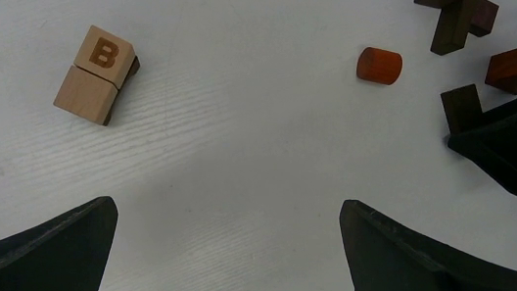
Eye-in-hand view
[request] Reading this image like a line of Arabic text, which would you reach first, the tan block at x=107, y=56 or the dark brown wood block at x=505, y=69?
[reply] the dark brown wood block
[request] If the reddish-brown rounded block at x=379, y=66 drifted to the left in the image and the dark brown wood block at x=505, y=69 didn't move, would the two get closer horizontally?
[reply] no
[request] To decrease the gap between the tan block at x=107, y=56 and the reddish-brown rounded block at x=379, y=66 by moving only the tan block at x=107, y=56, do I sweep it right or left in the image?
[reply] right
